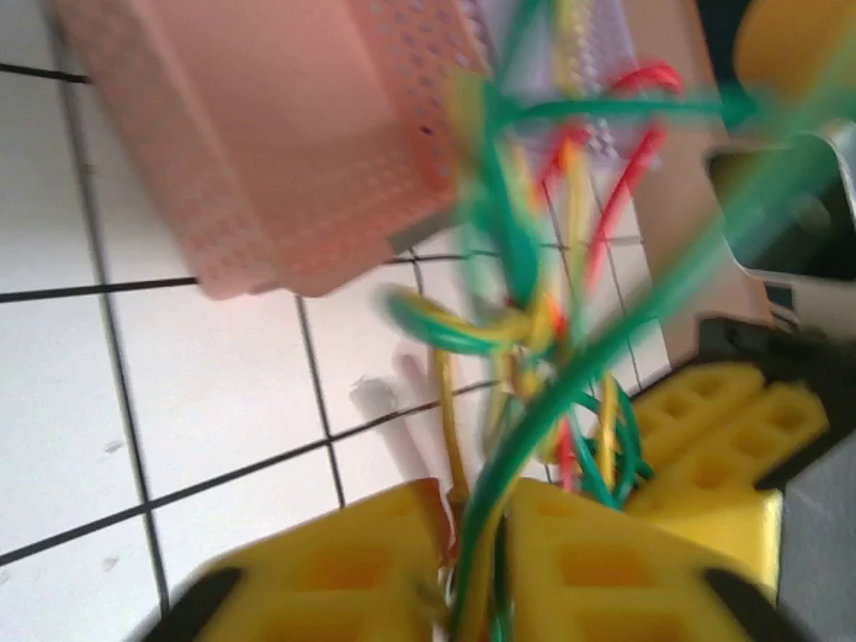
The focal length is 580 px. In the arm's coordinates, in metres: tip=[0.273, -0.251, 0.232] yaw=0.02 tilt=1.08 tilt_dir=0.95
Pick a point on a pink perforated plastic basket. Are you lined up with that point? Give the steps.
Pink perforated plastic basket: at (270, 77)
Going straight down, the gripper lands at: (64, 493)
Error right in the picture ≈ 0.059 m
Error up in the picture ≈ 0.236 m
Picture right, in the arm's axes = (cos(yaw), sin(yaw)) = (cos(0.02), sin(0.02)) = (1.000, 0.020)
Picture up, in the arm's axes = (-sin(yaw), cos(yaw)) = (-0.020, 1.000)
Move = error right × picture right + error up × picture up = 0.059 × (1.000, 0.020) + 0.236 × (-0.020, 1.000) = (0.054, 0.237) m
Target = tip + move = (0.273, -0.251) + (0.054, 0.237) = (0.327, -0.014) m
Length of the move = √(0.054² + 0.237²) = 0.243 m
Lined up (within 0.02 m)? 0.243 ≥ 0.02, so no
